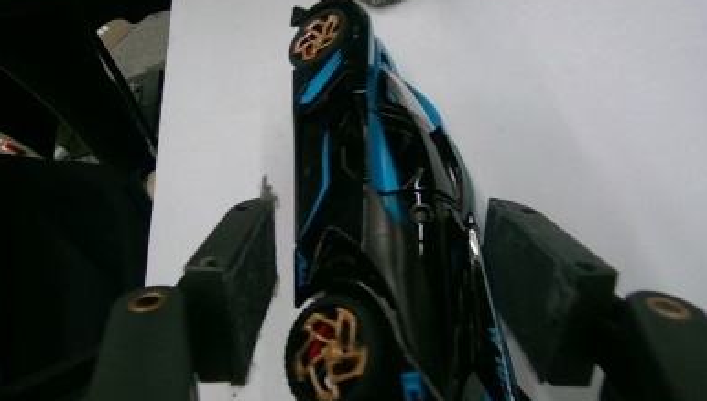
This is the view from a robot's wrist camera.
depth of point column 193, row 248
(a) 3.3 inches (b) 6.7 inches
(b)
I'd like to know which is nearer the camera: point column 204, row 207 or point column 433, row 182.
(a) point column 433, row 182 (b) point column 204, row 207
(a)
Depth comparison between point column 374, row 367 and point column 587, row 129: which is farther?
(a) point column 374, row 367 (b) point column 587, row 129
(b)
